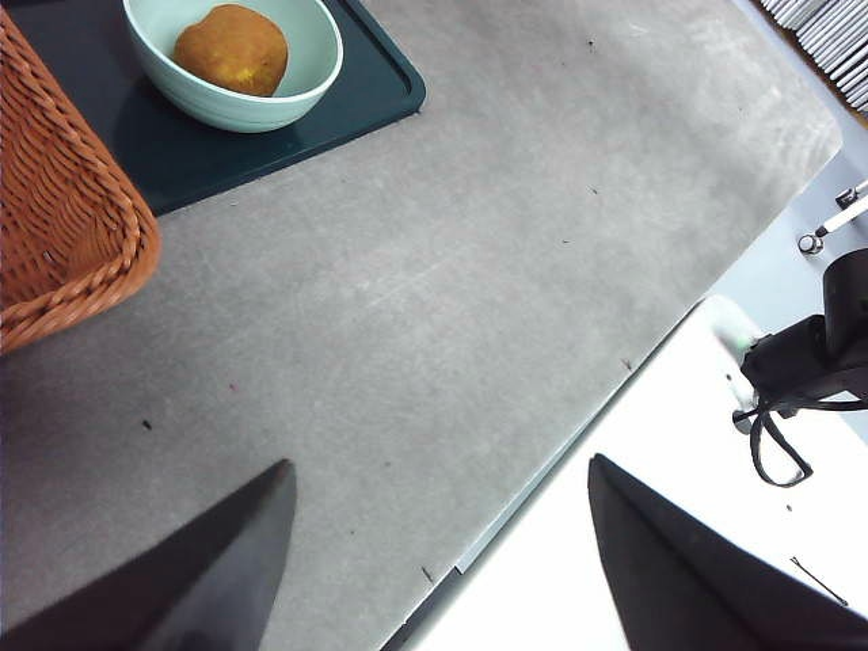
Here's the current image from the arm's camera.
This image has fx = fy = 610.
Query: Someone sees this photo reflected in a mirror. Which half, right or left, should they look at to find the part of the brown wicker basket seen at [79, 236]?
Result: right
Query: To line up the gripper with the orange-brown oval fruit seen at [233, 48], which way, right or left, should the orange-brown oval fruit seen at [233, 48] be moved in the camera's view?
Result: right
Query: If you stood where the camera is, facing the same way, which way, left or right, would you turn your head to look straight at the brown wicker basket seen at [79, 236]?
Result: left
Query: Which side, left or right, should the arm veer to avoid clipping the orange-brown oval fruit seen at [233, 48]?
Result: right
